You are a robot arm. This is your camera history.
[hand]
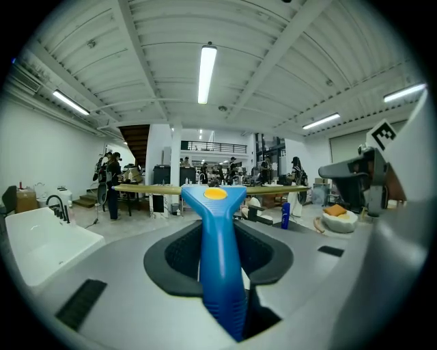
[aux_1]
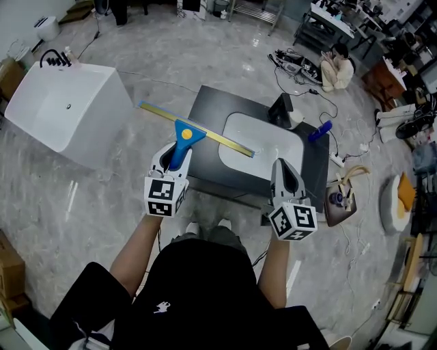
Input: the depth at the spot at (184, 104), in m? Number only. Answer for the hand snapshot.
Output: 2.28
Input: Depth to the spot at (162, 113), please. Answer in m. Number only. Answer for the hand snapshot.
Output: 2.30
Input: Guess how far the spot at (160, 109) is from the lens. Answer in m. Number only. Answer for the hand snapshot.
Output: 2.16
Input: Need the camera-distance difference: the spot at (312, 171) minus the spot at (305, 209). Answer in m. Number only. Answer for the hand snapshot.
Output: 0.94
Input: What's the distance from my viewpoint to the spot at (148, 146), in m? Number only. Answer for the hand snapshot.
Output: 2.69
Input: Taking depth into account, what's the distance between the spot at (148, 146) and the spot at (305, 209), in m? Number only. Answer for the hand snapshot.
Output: 5.38
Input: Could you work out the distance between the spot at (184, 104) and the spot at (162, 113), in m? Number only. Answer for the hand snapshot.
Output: 0.65
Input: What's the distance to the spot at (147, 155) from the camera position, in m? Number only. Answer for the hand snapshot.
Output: 2.68
